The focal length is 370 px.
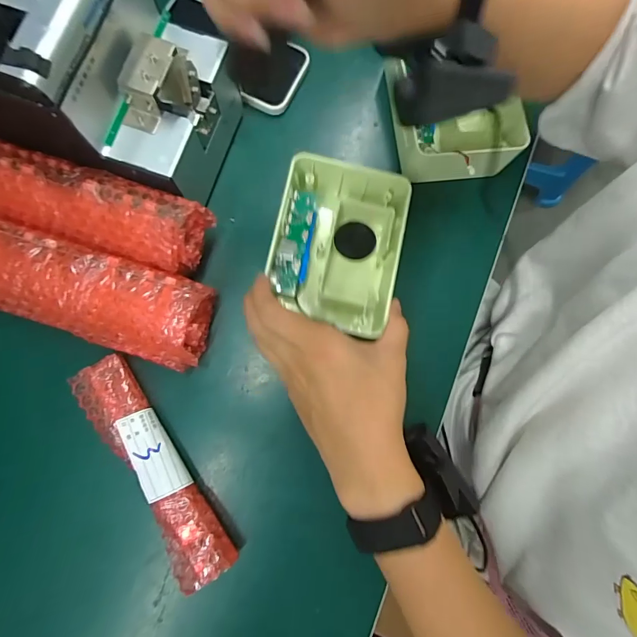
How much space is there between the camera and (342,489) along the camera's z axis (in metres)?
0.26

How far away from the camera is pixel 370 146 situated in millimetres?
386

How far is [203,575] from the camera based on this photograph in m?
0.28

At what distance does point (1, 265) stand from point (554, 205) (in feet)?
4.29

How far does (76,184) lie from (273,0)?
8.30 inches

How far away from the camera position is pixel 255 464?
319 mm

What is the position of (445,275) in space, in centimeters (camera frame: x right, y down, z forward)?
(13.4, -4.6, 39.5)

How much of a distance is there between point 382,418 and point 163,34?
0.34 m

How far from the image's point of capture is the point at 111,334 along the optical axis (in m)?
0.29

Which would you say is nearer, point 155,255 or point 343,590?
point 155,255

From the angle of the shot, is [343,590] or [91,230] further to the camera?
[343,590]

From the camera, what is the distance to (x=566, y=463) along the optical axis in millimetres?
264

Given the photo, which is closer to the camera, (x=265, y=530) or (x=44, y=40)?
(x=44, y=40)

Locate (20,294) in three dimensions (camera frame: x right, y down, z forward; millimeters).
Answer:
(-228, -18, 286)

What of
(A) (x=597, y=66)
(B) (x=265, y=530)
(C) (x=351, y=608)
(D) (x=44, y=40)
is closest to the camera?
(D) (x=44, y=40)

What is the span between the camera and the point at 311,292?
13.62 inches

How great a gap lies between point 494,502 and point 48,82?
43.8 cm

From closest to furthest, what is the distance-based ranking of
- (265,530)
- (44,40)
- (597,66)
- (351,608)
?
(44,40)
(597,66)
(265,530)
(351,608)

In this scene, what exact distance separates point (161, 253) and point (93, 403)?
13.3cm

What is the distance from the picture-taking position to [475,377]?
0.41 m

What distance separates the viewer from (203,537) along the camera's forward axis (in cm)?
29.1

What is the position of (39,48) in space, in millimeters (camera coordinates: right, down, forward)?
(-157, -152, 210)

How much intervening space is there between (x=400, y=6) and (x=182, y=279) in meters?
0.22
